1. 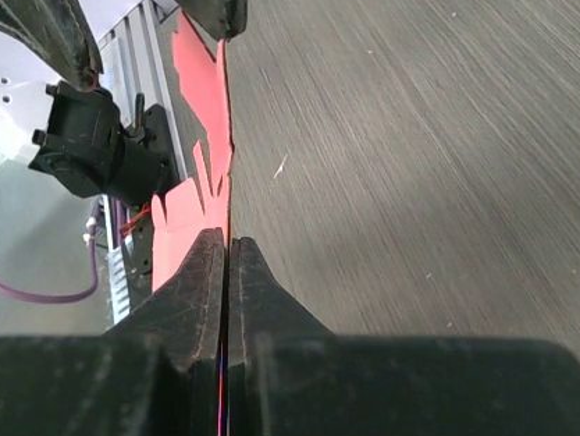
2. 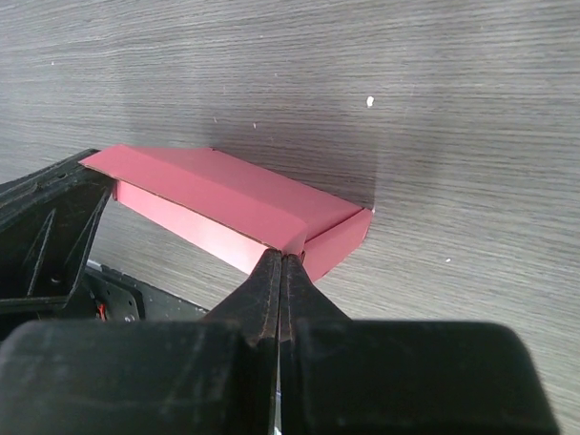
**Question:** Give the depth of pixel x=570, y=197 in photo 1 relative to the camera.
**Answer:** 34.2 centimeters

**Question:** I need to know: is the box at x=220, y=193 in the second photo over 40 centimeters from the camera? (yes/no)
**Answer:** No

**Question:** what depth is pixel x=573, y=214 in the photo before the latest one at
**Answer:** 33.8 centimeters

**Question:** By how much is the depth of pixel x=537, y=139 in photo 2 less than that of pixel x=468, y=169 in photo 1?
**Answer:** 21.9 centimeters

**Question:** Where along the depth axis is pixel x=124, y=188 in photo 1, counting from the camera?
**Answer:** 52.3 centimeters

